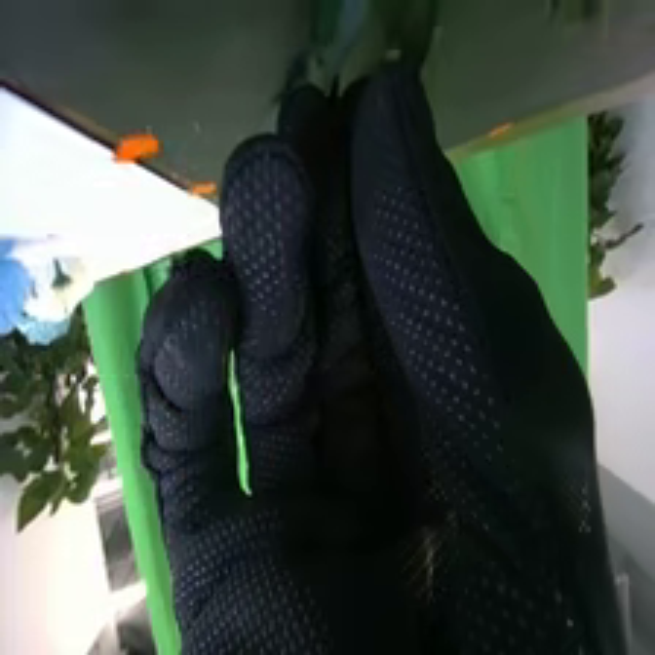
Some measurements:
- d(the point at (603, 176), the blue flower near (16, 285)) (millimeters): 3126
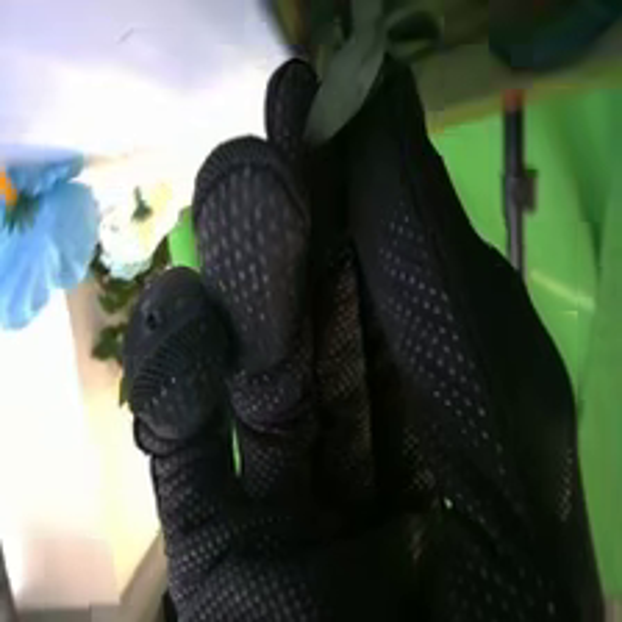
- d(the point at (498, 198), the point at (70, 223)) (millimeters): 1325
